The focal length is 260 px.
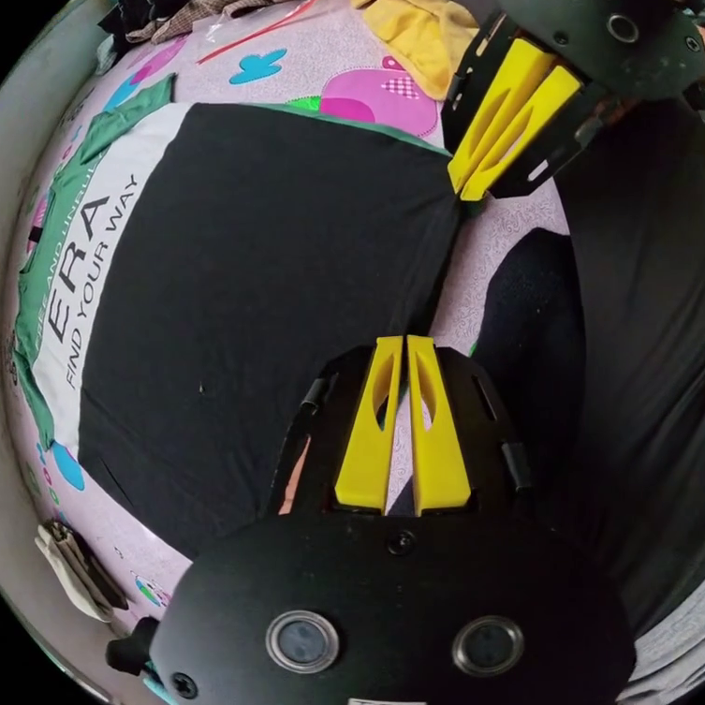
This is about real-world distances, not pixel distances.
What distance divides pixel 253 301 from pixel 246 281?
0.87 inches

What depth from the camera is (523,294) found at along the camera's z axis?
0.647 feet

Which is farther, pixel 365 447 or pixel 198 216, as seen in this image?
pixel 198 216

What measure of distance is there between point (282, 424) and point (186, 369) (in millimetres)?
123

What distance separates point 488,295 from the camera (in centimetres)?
22.0

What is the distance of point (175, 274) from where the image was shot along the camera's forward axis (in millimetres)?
256

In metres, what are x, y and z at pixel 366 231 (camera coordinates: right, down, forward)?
(0.011, -0.111, 0.228)

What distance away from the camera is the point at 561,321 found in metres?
0.18

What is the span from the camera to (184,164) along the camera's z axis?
248mm

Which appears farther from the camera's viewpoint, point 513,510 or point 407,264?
point 407,264

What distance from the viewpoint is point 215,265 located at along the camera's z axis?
24.8cm

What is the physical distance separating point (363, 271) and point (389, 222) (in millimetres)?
53

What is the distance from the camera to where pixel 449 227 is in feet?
0.72

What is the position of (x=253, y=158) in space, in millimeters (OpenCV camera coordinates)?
(-118, -210, 237)

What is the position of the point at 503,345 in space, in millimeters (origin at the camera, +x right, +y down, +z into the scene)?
(127, -6, 199)

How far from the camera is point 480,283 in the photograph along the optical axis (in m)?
0.22

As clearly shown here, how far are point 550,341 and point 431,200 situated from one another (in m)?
0.17

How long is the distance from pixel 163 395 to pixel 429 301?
30.9 centimetres

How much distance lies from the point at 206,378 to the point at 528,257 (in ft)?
1.13

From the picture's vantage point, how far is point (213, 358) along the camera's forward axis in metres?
0.26

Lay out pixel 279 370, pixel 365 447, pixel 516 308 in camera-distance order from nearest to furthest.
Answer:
pixel 365 447 → pixel 516 308 → pixel 279 370

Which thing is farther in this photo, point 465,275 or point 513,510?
point 465,275

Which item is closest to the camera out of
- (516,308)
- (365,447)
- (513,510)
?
(513,510)
